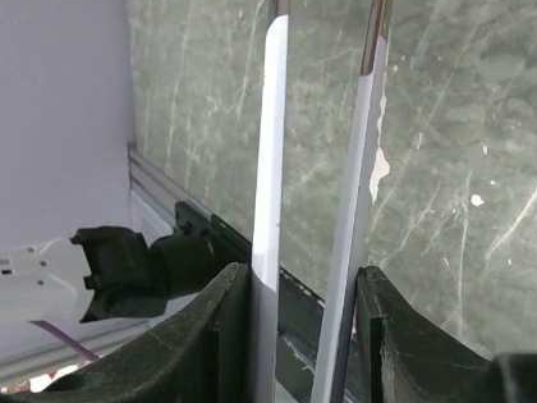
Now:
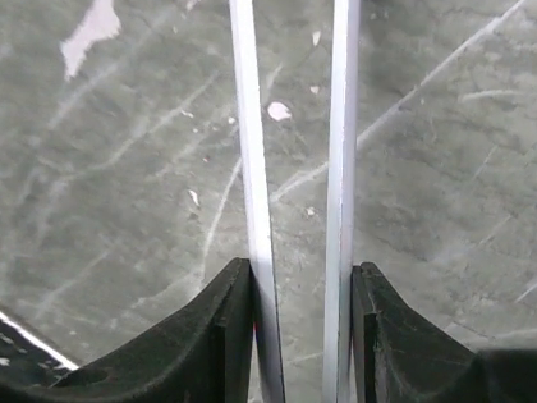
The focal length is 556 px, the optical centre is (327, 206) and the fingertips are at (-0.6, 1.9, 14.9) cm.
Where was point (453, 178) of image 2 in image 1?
out of view
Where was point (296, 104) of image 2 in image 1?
[485, 193]
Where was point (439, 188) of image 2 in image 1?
out of view
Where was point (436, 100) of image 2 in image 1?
out of view
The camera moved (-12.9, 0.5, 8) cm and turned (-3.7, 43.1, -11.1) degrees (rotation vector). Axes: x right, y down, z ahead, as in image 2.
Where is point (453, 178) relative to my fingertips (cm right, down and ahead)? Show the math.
Match in image 1: out of view, so can't triangulate
Depth ≈ 18.9 cm
Right of the camera = (x - centre x) · depth / focal length = (453 - 327) · 18.9 / 556 = 4.3 cm
Down from the camera = (y - centre y) · depth / focal length = (178 - 206) · 18.9 / 556 = -1.0 cm
From the fingertips = (right, down, depth) - fingertips = (4.3, -1.0, 18.9) - (-0.6, 1.9, 14.9) = (4.9, -2.9, 4.0) cm
Would closing now pinch that exact spot? no
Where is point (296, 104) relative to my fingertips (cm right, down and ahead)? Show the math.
Match in image 1: (485, 193)
Lens distortion: small
Without the rotation = (485, 193) rotated by (3.7, -43.1, 11.1) degrees = (47, 141)
Parallax in x = 47 - 296 = -249 px
Pixels from centre = 47 - 327 = -280 px
Depth = (focal length · move right - pixels from centre · move ahead) / parallax = (556 · (-12.9) - (-280) · 8) / (-249) = (-7172.4 - (-2240)) / (-249) = -4932.4 / (-249) = 19.8 cm
Right of the camera = (x - centre x) · depth / focal length = (296 - 327) · 19.8 / 556 = -1.1 cm
Down from the camera = (y - centre y) · depth / focal length = (104 - 206) · 19.8 / 556 = -3.6 cm
From the fingertips = (right, down, depth) - fingertips = (-1.1, -3.6, 19.8) - (-0.6, 1.9, 14.9) = (-0.5, -5.5, 4.9) cm
Would closing now pinch that exact spot? no
